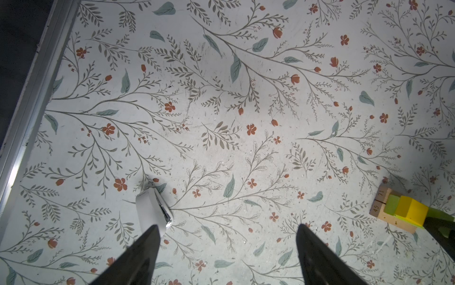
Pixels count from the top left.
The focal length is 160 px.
Which gripper side, right or left, should face away from the green block at (394, 199) for a sideways push, as the camera sees it?
left
Which way, right or left, should the robot turn its wrist to bring the green block at (394, 199) to the middle of the picture?
right
If this photo were placed immediately to the left of another photo, would the yellow cube at (411, 211) be closer to the join than to this photo's outer edge?
yes
